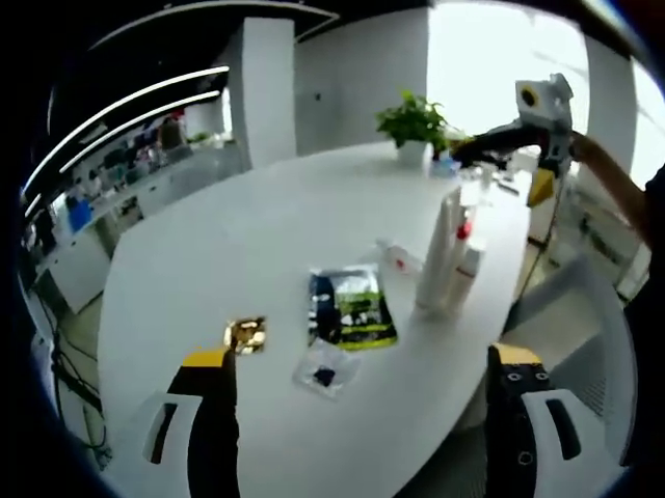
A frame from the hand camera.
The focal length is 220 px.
Straight-line distance, the potted plant near (416, 121) to the small tube near (396, 255): 0.765 m.
A string stretched from the white table near (239, 239) to the short white bottle near (467, 278) would measure 0.471 m.
Between the potted plant near (416, 121) and the white table near (239, 239), the object deeper in the scene is the potted plant.
For the dark green sachet near (354, 307), the width is 0.117 m.
From the lens, the tall white tube near (441, 247) is about 0.212 m away.
Weighing the small tube near (396, 255) against the short white bottle near (467, 278) for camera distance, the nearer is the short white bottle.
